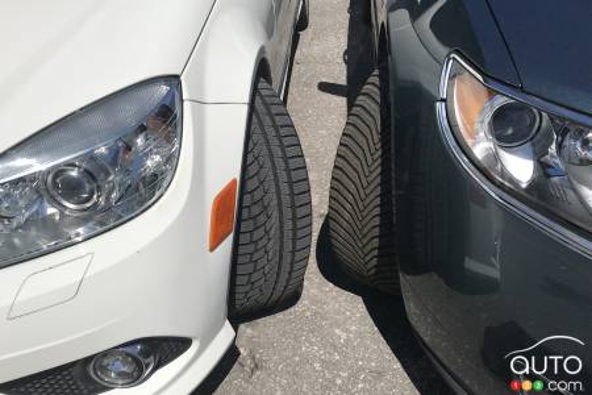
depth from camera for the headlight projector lens @ (74,187)
Measure in meters. Return JSON. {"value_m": 1.26}
Depth of the amber side marker light @ (222,215) from the viewer (meters)? Return JSON. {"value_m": 1.36}
Not the length, the width: how wide is the headlight projector lens @ (74,187) (meters)? Return JSON. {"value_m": 0.07}
i need the depth for the white car's fog light @ (123,366)
Measure in meters. Return JSON. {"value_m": 1.36}
Determine the distance from the headlight projector lens @ (74,187) to the amber side marker light @ (222,215). Measure in meters. Return JSON. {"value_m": 0.22}
What's the overall length of the white car's fog light @ (123,366) (meters)? Return JSON. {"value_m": 0.10}
